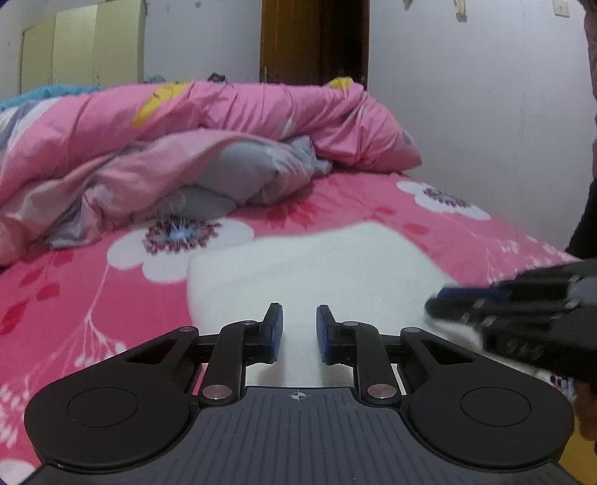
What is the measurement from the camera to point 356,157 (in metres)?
0.70

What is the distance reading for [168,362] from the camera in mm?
71

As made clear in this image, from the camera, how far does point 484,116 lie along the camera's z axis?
1012mm

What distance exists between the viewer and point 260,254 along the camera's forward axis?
28.5 centimetres

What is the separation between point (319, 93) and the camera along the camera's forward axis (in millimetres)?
636

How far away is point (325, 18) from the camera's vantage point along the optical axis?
199.6 centimetres

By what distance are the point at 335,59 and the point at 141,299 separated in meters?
2.64

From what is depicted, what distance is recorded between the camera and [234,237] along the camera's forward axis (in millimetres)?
422

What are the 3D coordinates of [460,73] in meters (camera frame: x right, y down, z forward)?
(0.817, -0.879, 1.045)

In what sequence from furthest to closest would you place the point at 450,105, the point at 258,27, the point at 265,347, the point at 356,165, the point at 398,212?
the point at 258,27, the point at 450,105, the point at 356,165, the point at 398,212, the point at 265,347

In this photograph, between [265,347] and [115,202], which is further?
[115,202]

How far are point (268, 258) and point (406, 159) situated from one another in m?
0.64

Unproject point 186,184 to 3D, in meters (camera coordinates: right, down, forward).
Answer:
(-0.193, -0.107, 0.447)

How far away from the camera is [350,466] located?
3.9 cm

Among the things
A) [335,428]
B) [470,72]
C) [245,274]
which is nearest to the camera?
[335,428]

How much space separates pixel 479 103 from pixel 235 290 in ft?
4.63

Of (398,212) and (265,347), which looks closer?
(265,347)

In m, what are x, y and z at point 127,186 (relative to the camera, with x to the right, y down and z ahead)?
(-0.283, -0.100, 0.391)

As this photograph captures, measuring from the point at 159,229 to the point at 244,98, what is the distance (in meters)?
0.34

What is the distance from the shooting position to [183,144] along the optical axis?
414 millimetres

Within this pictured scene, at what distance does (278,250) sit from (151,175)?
0.891ft

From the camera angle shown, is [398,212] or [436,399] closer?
[436,399]

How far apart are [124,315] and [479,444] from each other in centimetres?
32.0
